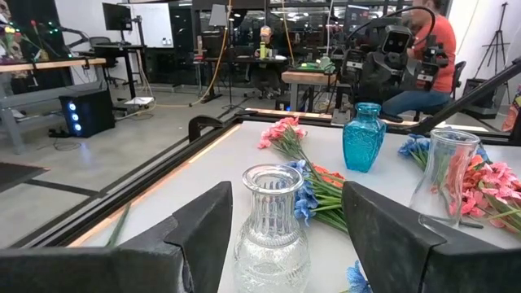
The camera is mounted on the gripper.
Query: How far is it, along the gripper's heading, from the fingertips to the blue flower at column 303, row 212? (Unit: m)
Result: about 0.195 m
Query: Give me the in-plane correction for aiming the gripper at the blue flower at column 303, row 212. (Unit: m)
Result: 0.041 m to the right, then 0.138 m down
